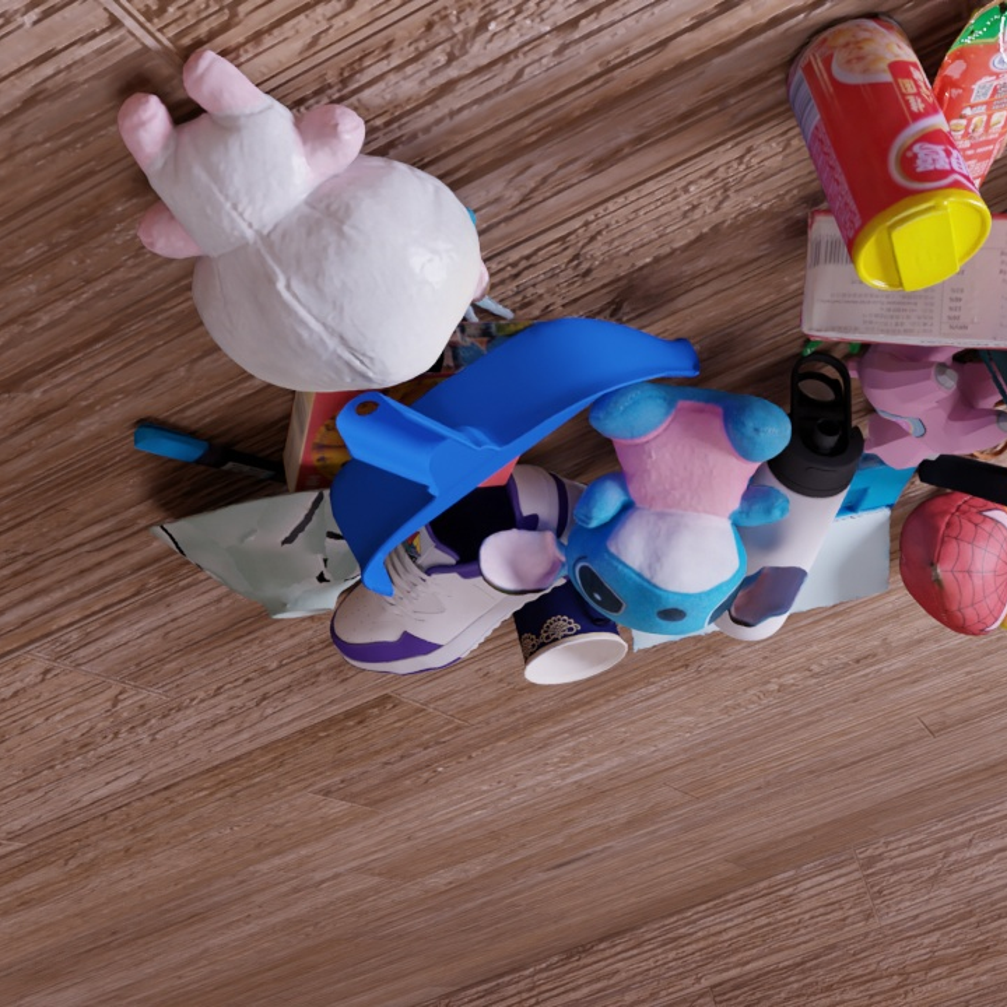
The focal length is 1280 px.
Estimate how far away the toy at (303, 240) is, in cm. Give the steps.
Opposite edges: (122, 102), (439, 356)
Physical size across the view ≈ 18.8 cm
Apparent size = √((439 - 122)² + (356 - 102)²) = 406 px
Depth = focal length · physical size / apparent size = 1280 · 18.8 / 406 = 59.3 cm
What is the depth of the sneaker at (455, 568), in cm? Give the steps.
Opposite edges: (354, 666), (582, 485)
Physical size across the view ≈ 21.1 cm
Apparent size = √((582 - 354)² + (666 - 485)²) = 291 px
Depth = focal length · physical size / apparent size = 1280 · 21.1 / 291 = 92.8 cm
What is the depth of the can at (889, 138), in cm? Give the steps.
Opposite edges: (826, 29), (943, 281)
Physical size across the view ≈ 13.7 cm
Apparent size = √((943 - 826)² + (281 - 29)²) = 278 px
Depth = focal length · physical size / apparent size = 1280 · 13.7 / 278 = 63.1 cm
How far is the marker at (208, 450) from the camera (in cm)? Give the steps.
Opposite edges: (133, 432), (284, 477)
Physical size across the view ≈ 9.8 cm
Apparent size = √((284 - 133)² + (477 - 432)²) = 158 px
Depth = focal length · physical size / apparent size = 1280 · 9.8 / 158 = 79.4 cm
